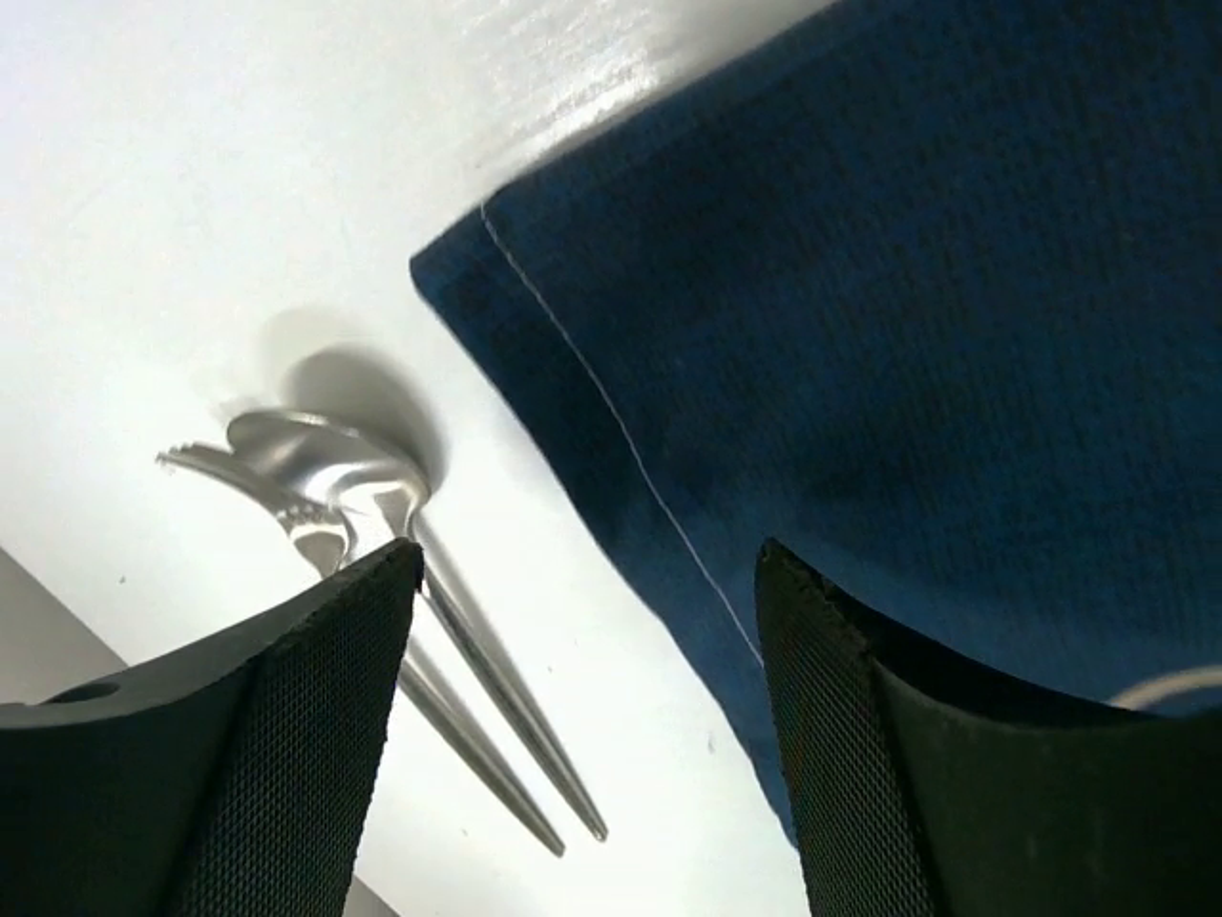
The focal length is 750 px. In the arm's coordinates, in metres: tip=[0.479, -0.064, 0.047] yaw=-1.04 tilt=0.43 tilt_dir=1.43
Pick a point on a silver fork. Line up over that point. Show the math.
Silver fork: at (321, 541)
Where the gripper would land: (618, 486)
Error right in the image ≈ -0.099 m
Error up in the image ≈ -0.052 m
Image right, in the arm's axes = (cos(yaw), sin(yaw)) = (cos(-1.04), sin(-1.04)) = (0.506, -0.862)
Image up, in the arm's axes = (-sin(yaw), cos(yaw)) = (0.862, 0.506)
Move = error right × image right + error up × image up = -0.099 × (0.506, -0.862) + (-0.052) × (0.862, 0.506) = (-0.095, 0.059) m
New position = tip + move = (0.479, -0.064) + (-0.095, 0.059) = (0.384, -0.005) m
Distance to move = √((-0.095)² + 0.059²) = 0.112 m
Already lined up (within 0.02 m)? 0.112 ≥ 0.02, so no
